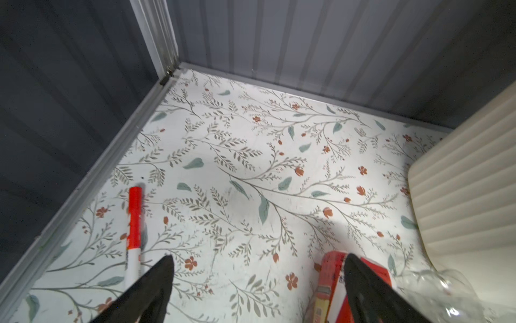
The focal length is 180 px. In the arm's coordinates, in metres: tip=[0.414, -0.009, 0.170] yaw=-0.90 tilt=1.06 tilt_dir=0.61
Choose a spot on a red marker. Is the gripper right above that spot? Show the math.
Red marker: at (135, 221)
Spot straight below the gripper: (244, 281)
Offset right in the image ~ -0.139 m
Offset up in the image ~ 0.060 m
Image right, in the arm's axes = (cos(yaw), sin(yaw)) = (cos(-0.90), sin(-0.90)) = (0.622, -0.783)
Image up, in the arm's axes = (-sin(yaw), cos(yaw)) = (0.783, 0.622)
Move = offset right * image right + offset up * image up = -0.139 * (0.622, -0.783) + 0.060 * (0.783, 0.622) = (-0.039, 0.146) m
Target = tip + move = (0.414, -0.009) + (-0.039, 0.146) = (0.375, 0.137) m
Length of the move = sqrt((-0.039)**2 + 0.146**2) = 0.151 m
Lined up (within 0.02 m)? 0.151 >= 0.02, so no
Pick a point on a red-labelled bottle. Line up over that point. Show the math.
Red-labelled bottle: at (329, 276)
Spot straight below the gripper: (244, 281)
Offset right in the image ~ 0.090 m
Offset up in the image ~ 0.001 m
Image right, in the arm's axes = (cos(yaw), sin(yaw)) = (cos(-0.90), sin(-0.90)) = (0.622, -0.783)
Image up, in the arm's axes = (-sin(yaw), cos(yaw)) = (0.783, 0.622)
Move = offset right * image right + offset up * image up = 0.090 * (0.622, -0.783) + 0.001 * (0.783, 0.622) = (0.057, -0.070) m
Target = tip + move = (0.414, -0.009) + (0.057, -0.070) = (0.471, -0.079) m
Length of the move = sqrt(0.057**2 + (-0.070)**2) = 0.090 m
Lined up to begin with (within 0.02 m)? 0.090 >= 0.02, so no
